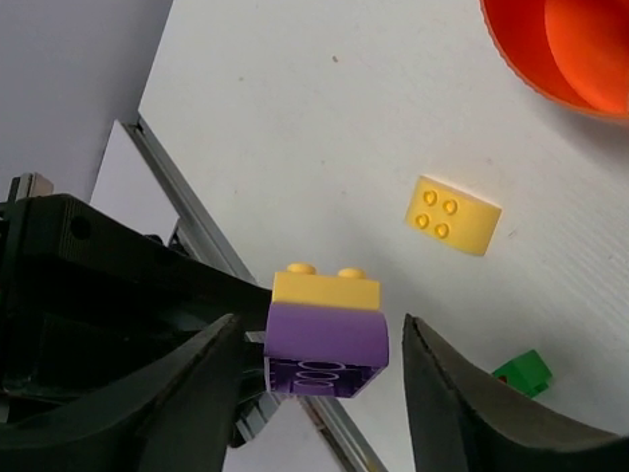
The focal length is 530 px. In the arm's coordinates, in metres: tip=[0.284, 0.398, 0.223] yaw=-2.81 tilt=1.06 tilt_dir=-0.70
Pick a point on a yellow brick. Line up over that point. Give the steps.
Yellow brick: at (449, 215)
Where the gripper would land: (576, 288)
Gap right in the picture ≈ -0.072 m
Gap up in the picture ≈ 0.044 m
Picture right, in the arm's axes = (cos(yaw), sin(yaw)) = (cos(-2.81), sin(-2.81)) = (-0.946, -0.326)
Picture up, in the arm's axes = (-sin(yaw), cos(yaw)) = (0.326, -0.946)
Move = gap right × picture right + gap up × picture up = -0.072 × (-0.946, -0.326) + 0.044 × (0.326, -0.946) = (0.082, -0.018) m
Goal = tip + move = (0.284, 0.398) + (0.082, -0.018) = (0.366, 0.380) m
Distance to move = √(0.082² + (-0.018)²) = 0.084 m
Lined up already (within 0.02 m)? 0.084 ≥ 0.02, so no
